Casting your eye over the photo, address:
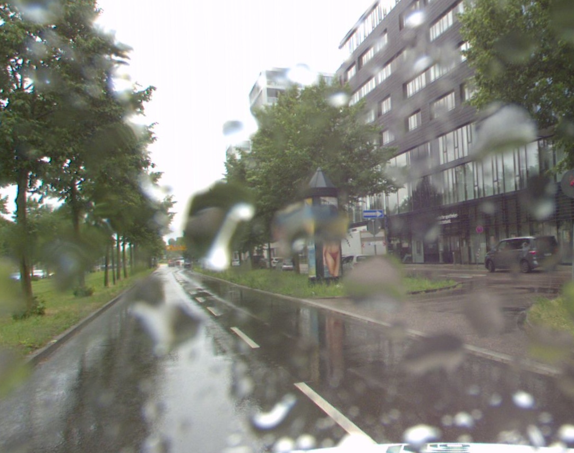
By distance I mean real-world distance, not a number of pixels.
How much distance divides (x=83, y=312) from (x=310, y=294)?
270 inches

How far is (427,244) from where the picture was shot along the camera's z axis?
46.3 metres

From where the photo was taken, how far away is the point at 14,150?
15.6 metres

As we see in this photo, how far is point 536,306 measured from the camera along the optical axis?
8782mm

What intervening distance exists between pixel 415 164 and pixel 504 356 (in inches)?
805

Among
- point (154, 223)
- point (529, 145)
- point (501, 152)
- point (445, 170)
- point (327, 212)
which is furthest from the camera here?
point (154, 223)

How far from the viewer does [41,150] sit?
15.7 metres

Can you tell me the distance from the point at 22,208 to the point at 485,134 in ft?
41.1

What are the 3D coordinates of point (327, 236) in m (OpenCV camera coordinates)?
(1.93, 0.44, 22.56)

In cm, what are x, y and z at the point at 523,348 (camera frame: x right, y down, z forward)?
(350, 179, 697)

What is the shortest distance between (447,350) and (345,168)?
20.2 m

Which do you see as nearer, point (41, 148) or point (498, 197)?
point (41, 148)

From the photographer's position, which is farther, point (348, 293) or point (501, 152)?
point (501, 152)

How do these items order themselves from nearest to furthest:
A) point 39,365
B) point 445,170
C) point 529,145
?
point 39,365
point 529,145
point 445,170

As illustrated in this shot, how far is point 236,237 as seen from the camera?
181 ft

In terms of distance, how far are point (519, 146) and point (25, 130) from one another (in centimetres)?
2743

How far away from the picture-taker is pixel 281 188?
2868 cm

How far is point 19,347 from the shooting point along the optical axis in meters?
10.0

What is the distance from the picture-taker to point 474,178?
37.3 meters

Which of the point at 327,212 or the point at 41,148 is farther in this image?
the point at 327,212

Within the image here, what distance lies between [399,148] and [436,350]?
2026 centimetres

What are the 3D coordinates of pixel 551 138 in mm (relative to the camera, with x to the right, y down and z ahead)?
(5592, -1892, 9966)

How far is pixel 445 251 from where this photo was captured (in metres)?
49.1
